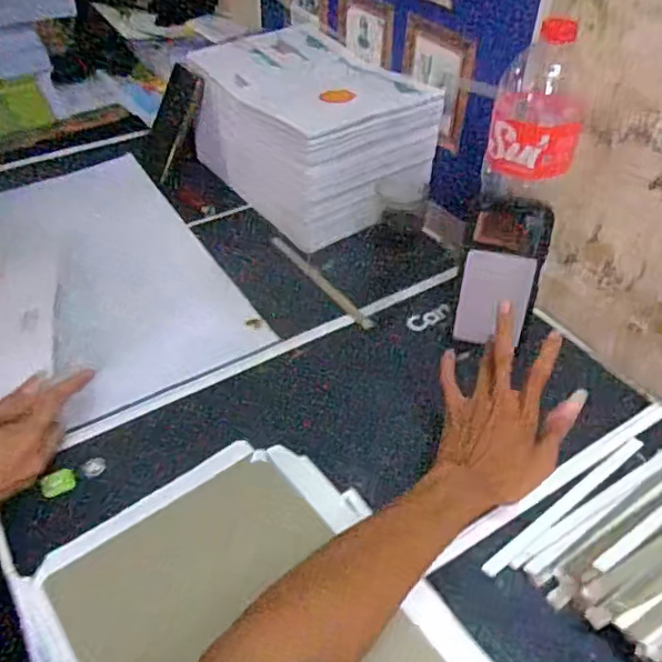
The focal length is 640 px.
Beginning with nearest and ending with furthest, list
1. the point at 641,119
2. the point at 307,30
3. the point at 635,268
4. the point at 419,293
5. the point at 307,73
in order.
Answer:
the point at 641,119 < the point at 635,268 < the point at 419,293 < the point at 307,73 < the point at 307,30

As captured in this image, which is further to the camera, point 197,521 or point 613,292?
point 613,292

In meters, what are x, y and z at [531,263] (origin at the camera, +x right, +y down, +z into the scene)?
(0.203, -0.068, 0.644)

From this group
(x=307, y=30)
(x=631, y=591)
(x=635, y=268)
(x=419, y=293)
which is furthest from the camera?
(x=307, y=30)

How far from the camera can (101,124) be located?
1.009 meters

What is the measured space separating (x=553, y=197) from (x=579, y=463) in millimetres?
312

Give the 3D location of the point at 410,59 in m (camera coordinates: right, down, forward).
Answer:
(0.105, -0.359, 0.842)

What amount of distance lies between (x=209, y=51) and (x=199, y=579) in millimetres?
744

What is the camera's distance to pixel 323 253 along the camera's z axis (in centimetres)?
82.9

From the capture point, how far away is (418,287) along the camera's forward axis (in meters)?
0.773

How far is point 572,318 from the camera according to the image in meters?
0.783

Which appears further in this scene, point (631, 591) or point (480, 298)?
point (480, 298)

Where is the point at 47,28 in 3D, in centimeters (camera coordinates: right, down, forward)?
(-45.8, -48.9, 102.7)

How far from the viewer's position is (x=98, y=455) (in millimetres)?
595

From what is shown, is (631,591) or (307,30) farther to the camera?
(307,30)

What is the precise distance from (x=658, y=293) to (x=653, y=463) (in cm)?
19.5

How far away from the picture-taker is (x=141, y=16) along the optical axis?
1098mm

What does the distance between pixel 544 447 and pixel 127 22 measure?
983 mm

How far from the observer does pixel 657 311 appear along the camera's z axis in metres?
0.690

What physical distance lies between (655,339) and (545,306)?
0.485 feet

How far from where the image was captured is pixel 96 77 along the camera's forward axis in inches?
40.69

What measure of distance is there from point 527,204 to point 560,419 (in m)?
0.211

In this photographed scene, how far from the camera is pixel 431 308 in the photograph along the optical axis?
29.60 inches
